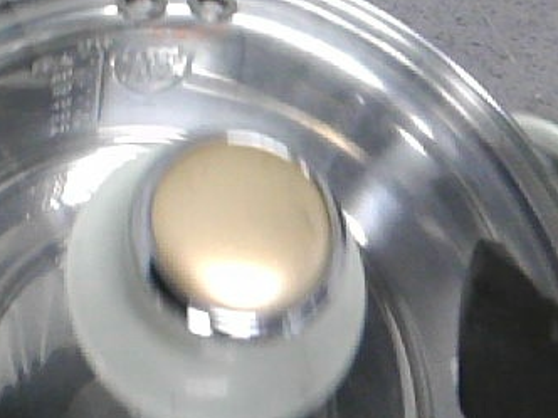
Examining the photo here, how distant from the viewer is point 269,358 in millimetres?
170

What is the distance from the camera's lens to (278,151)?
7.04 inches

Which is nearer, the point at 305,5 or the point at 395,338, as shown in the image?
the point at 305,5

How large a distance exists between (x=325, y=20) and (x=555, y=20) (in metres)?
0.27

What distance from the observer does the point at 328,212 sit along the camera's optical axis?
174mm

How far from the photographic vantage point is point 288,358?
0.565 ft

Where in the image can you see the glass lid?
(10, 187)

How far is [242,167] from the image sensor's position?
174 mm

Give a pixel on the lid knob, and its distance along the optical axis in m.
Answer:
(221, 281), 0.163 m

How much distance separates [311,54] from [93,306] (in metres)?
0.14

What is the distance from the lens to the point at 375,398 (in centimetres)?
30.9

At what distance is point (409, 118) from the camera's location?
0.903ft

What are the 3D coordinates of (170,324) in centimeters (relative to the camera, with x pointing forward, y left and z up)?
(16.6, 2.2, -2.3)

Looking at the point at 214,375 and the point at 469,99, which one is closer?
the point at 214,375

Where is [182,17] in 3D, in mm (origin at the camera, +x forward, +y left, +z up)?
(264, 31, 63)

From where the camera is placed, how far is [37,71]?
0.26 meters

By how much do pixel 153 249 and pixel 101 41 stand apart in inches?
4.67

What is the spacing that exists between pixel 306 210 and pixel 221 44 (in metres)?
0.12

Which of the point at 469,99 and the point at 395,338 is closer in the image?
the point at 469,99
